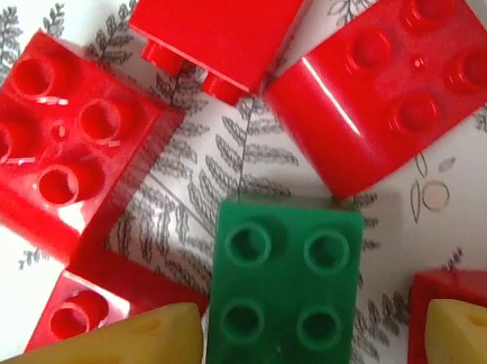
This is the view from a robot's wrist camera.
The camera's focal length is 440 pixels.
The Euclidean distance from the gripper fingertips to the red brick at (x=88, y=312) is 5.0 cm.
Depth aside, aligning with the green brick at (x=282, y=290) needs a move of 0.7 cm to the left and 0.6 cm up.
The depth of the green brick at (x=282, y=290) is 9.4 cm.
